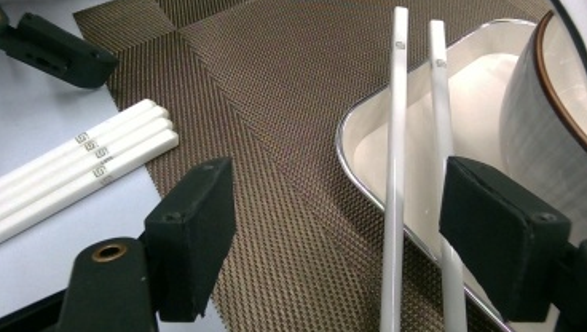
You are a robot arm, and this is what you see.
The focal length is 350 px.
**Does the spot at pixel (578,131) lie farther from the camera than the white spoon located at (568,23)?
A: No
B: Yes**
A

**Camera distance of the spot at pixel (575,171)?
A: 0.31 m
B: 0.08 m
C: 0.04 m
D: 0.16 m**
B

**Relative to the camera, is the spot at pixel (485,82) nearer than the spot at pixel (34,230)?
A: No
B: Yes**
A

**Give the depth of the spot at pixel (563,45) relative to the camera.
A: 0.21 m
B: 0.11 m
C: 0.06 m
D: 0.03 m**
B

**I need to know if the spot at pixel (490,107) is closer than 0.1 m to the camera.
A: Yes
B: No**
B

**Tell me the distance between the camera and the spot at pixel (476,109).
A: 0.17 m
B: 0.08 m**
A

